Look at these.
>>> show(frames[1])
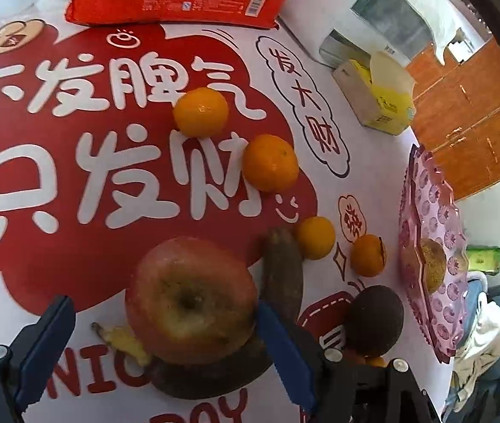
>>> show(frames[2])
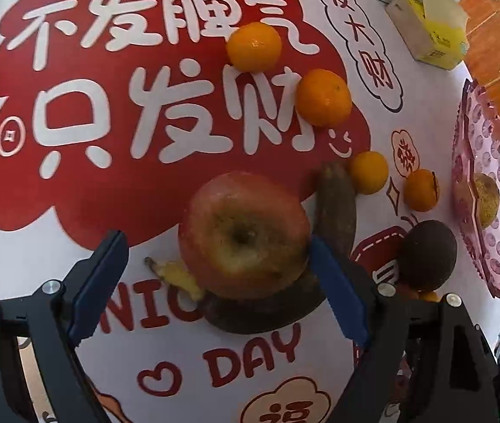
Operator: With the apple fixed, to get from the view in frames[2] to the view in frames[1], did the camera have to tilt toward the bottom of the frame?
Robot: No.
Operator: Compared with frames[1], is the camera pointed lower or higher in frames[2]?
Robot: Lower.
